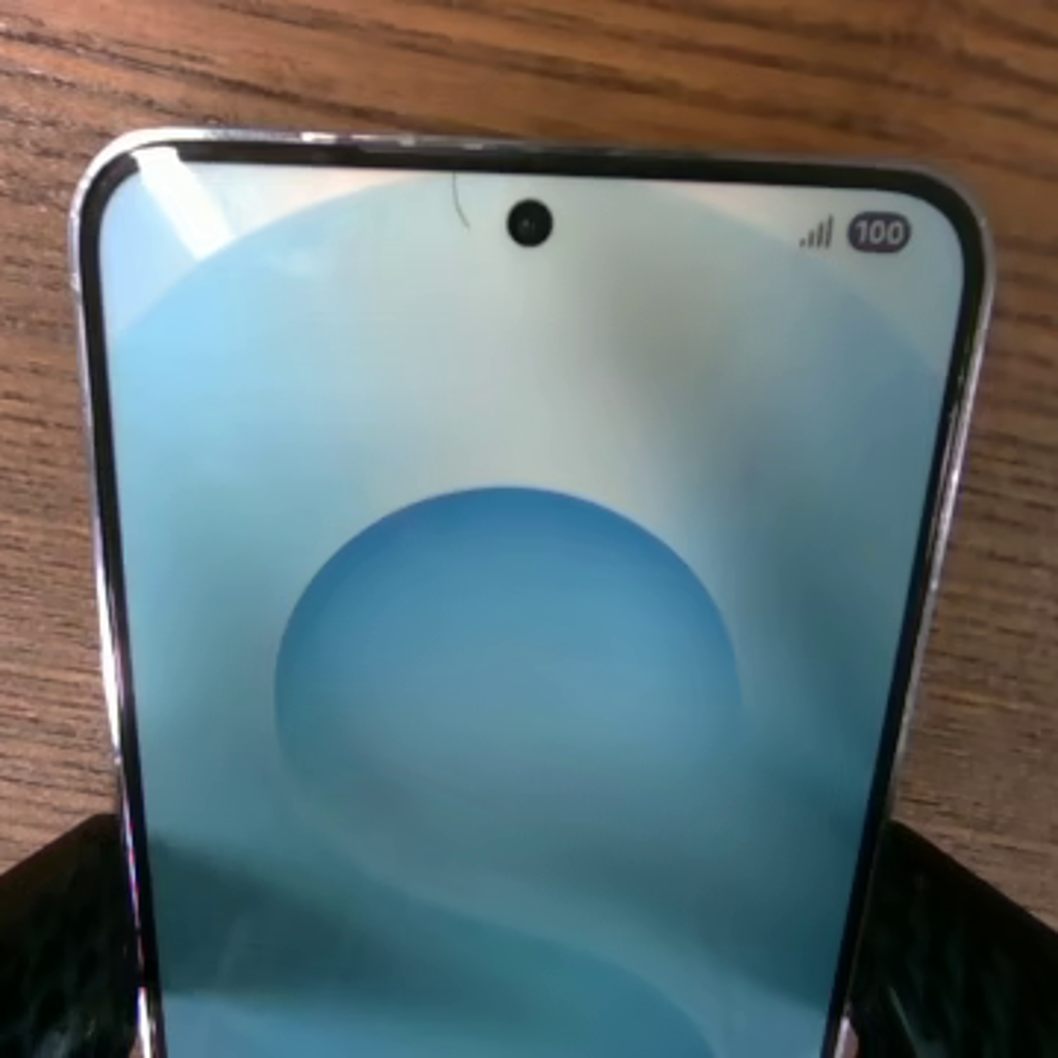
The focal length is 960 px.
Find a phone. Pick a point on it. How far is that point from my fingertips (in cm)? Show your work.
Where the fingertips would meet: pixel (492, 869), depth ~ 9.5 cm
Phone: pixel (530, 395), depth ~ 7.5 cm
Ahead = object depth - fingertip depth = 7.5 - 9.5 = -2.0 cm
Right of the fingertips ~ 0.3 cm
Down from the fingertips ~ -4.5 cm
Distance = sqrt(ahead**2 + right**2 + down**2) = sqrt((-2.0)**2 + 0.3**2 + (-4.5)**2) = 4.9 cm
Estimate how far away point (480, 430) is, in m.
0.08
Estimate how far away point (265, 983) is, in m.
0.09
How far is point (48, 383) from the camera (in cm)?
8.4
